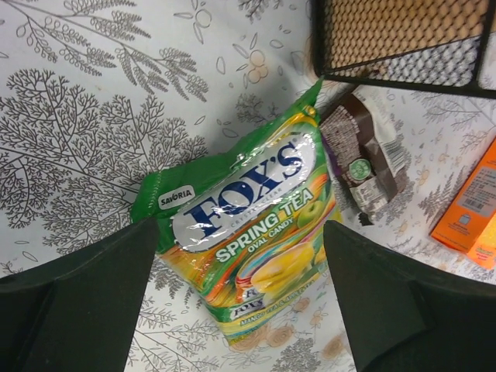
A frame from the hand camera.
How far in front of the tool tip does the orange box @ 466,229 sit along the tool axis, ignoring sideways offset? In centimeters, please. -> 9.4 centimeters
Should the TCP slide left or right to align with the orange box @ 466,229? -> Right
